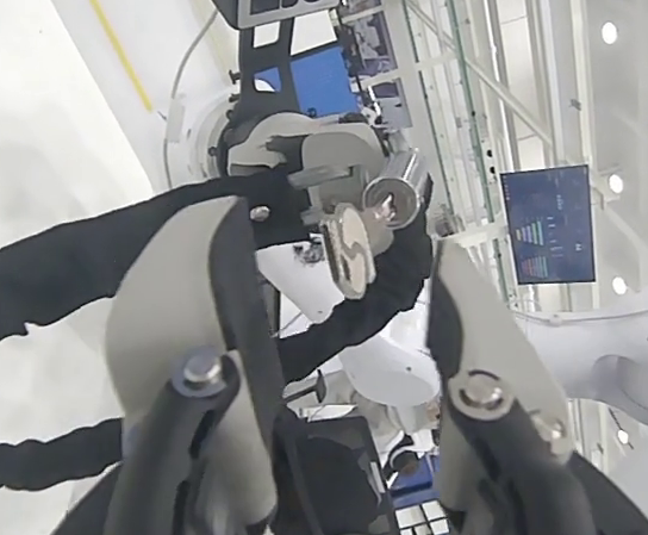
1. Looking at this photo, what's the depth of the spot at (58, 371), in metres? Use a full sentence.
The camera sees the spot at (58, 371) at a depth of 0.414 metres.
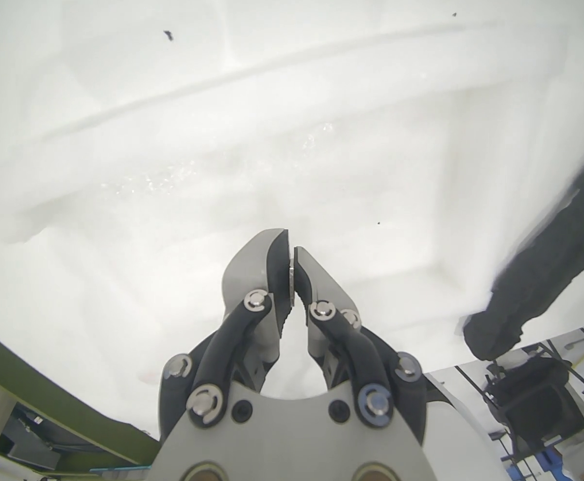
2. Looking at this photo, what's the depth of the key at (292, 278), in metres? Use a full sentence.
The camera sees the key at (292, 278) at a depth of 0.123 metres.
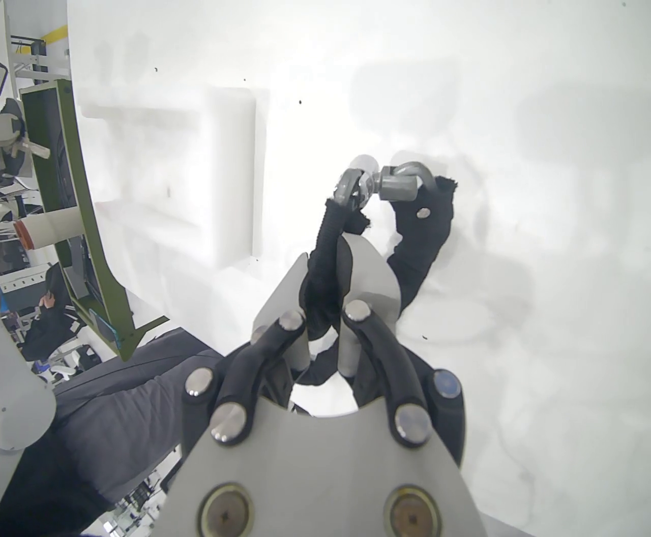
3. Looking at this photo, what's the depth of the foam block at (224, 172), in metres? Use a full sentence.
The camera sees the foam block at (224, 172) at a depth of 0.207 metres.
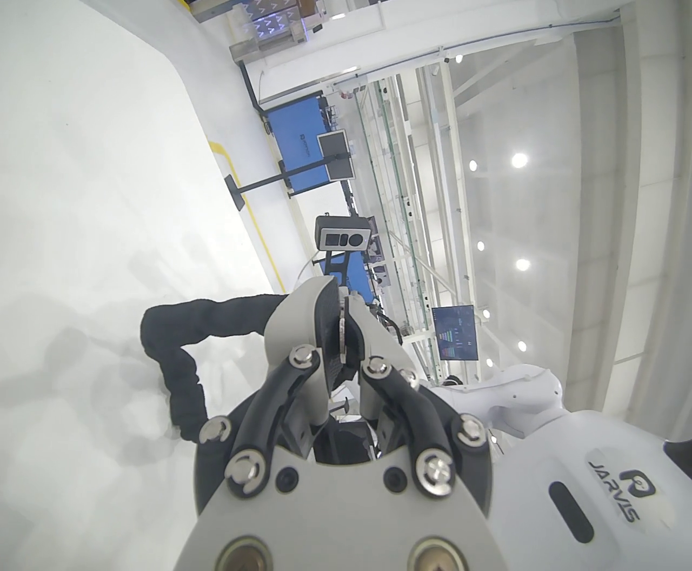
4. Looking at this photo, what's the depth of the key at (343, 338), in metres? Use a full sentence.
The camera sees the key at (343, 338) at a depth of 0.120 metres.
